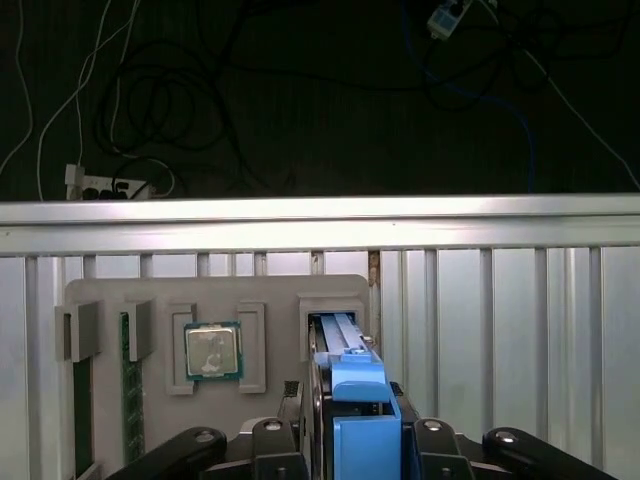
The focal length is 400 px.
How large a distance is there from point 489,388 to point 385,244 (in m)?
0.128

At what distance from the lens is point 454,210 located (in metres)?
0.279

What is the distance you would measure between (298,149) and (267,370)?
3.011ft

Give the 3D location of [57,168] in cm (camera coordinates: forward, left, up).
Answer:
(111.0, 74.4, 21.8)

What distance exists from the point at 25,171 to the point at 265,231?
1.171m

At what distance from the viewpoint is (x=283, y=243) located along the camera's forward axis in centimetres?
27.8

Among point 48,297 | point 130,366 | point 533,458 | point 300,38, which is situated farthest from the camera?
point 300,38

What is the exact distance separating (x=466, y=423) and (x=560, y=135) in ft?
3.706

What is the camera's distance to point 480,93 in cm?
112.5

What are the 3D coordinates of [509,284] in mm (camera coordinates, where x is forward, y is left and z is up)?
(282, -136, -28)

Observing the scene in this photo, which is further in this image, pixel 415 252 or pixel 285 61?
pixel 285 61

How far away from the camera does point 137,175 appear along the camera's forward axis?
1.110 metres

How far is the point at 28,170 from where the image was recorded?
1111mm

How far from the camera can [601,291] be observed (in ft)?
0.928

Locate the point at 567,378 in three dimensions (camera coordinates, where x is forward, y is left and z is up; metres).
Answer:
(0.283, -0.179, -0.096)

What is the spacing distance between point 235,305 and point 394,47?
3.527 ft

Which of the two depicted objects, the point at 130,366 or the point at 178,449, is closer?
the point at 178,449

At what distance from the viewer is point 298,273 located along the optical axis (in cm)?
27.6

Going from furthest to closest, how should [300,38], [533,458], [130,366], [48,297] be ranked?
[300,38] > [48,297] > [130,366] > [533,458]

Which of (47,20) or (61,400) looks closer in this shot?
(61,400)

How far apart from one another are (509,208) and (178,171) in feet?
3.291

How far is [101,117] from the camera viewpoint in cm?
111.2

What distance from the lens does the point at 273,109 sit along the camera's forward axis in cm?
111.1
